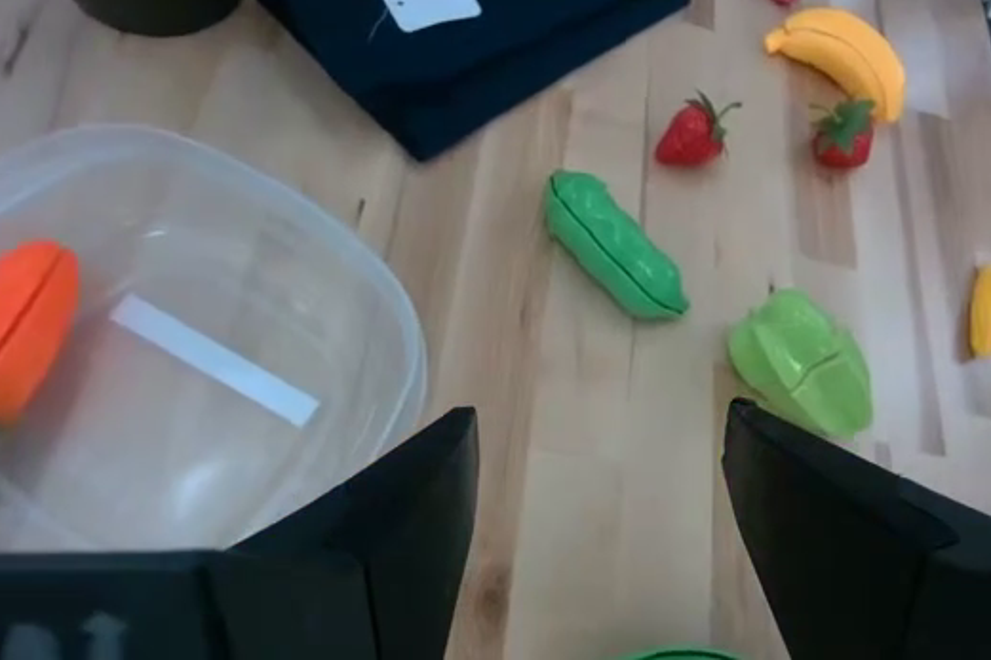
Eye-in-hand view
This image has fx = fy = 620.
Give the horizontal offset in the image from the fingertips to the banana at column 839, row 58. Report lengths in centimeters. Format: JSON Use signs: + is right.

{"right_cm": 18}

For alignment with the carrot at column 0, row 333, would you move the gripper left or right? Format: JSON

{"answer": "left"}

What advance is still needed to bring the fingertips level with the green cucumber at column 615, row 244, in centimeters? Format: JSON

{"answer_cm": 19}

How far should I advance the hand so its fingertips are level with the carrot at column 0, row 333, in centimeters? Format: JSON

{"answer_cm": 9}

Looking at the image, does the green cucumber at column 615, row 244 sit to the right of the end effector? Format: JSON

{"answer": true}

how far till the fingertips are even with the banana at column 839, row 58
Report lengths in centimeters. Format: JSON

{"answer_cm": 32}

